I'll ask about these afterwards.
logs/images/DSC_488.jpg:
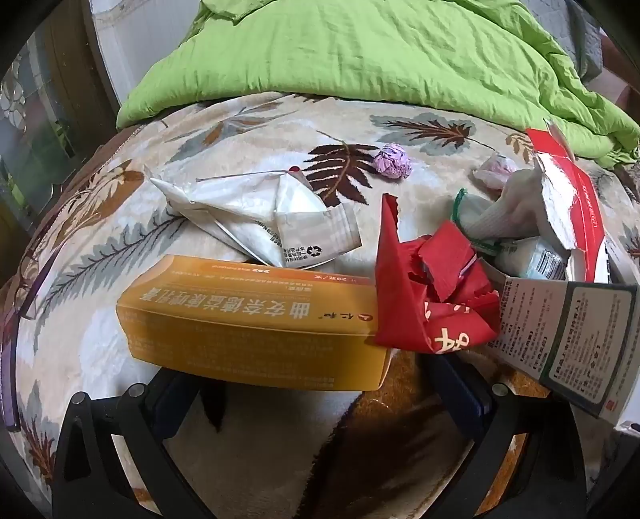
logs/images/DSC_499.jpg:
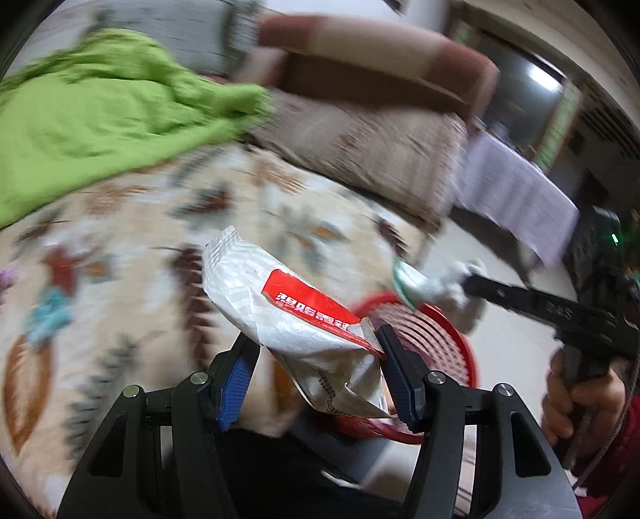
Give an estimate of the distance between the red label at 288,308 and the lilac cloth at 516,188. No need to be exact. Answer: ~188 cm.
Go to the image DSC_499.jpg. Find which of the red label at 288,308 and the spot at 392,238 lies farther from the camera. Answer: The spot at 392,238.
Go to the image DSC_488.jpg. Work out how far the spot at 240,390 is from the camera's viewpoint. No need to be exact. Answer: ~9 cm.
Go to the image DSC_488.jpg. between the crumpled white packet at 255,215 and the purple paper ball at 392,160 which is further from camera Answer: The purple paper ball.
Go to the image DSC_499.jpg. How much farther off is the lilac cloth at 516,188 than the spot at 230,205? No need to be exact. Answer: ~84 cm.
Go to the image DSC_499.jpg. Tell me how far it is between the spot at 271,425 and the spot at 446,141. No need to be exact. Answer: ~64 cm.
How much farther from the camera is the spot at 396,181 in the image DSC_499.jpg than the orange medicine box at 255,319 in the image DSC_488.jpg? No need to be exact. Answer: 43 cm.
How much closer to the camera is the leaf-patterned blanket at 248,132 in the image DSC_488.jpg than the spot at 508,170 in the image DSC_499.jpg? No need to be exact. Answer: 102 cm.
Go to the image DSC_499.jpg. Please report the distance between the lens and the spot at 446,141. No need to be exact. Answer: ~48 cm.
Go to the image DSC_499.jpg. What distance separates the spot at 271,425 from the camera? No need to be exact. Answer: ~21 cm.
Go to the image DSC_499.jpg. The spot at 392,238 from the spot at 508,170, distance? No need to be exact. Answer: ~152 cm.
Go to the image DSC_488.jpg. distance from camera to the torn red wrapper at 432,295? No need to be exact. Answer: ~8 cm.
